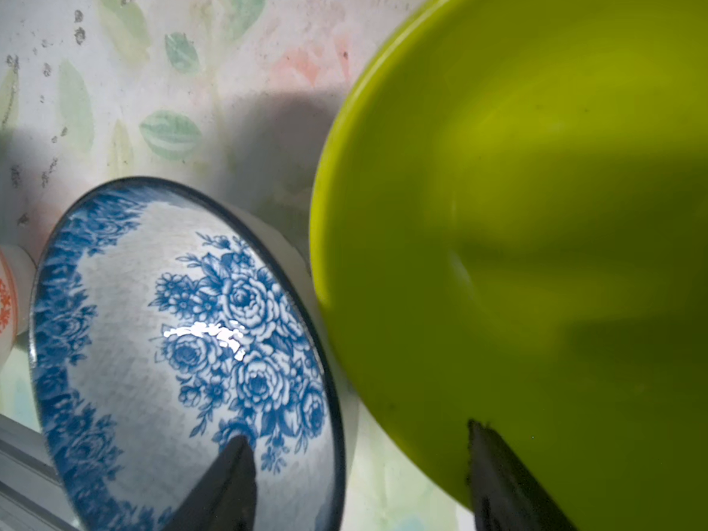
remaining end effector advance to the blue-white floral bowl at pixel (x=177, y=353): 58 mm
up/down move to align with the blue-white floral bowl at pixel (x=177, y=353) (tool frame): 29 mm down
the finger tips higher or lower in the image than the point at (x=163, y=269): Lower
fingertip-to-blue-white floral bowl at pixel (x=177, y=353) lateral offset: 71 mm to the left
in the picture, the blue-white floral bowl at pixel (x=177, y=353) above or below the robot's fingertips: Above
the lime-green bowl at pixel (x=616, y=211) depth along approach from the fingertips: 33 mm
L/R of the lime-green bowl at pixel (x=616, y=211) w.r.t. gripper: Right
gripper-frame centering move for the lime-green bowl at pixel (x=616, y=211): 68 mm to the right / 42 mm up
